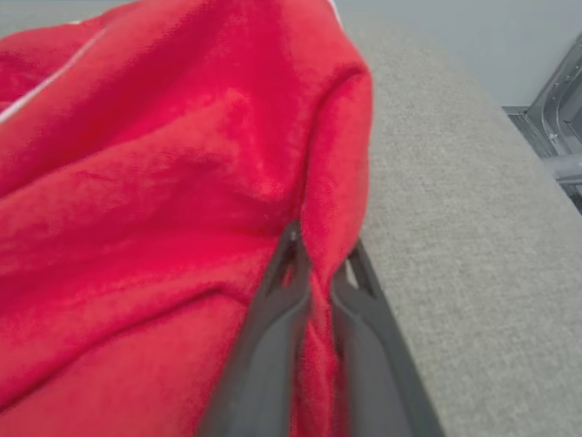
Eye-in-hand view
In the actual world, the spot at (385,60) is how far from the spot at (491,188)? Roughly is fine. 10 cm
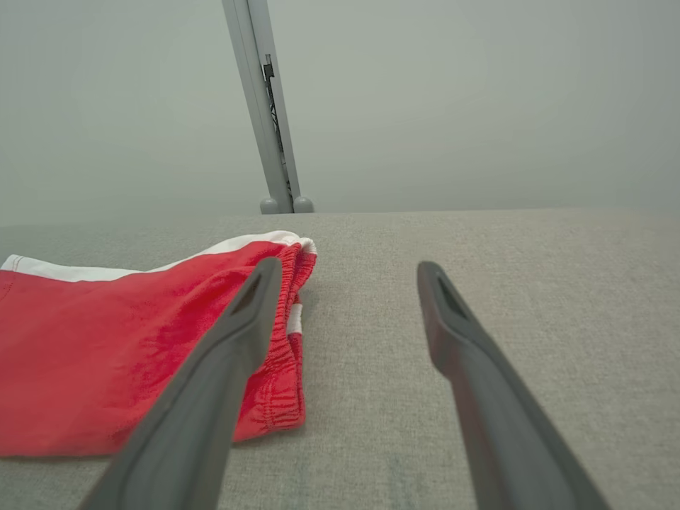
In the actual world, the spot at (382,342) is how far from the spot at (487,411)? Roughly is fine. 17 cm
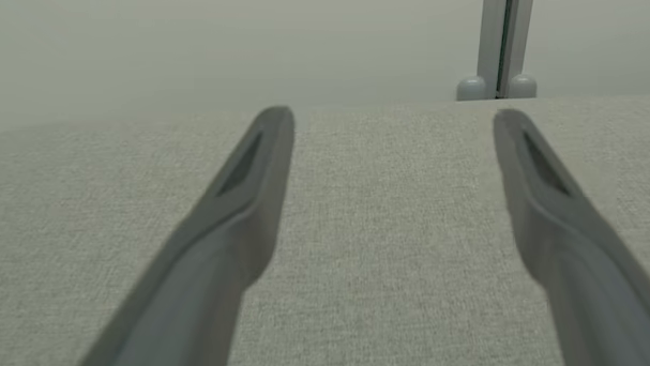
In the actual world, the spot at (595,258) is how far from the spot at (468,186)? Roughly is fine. 24 cm
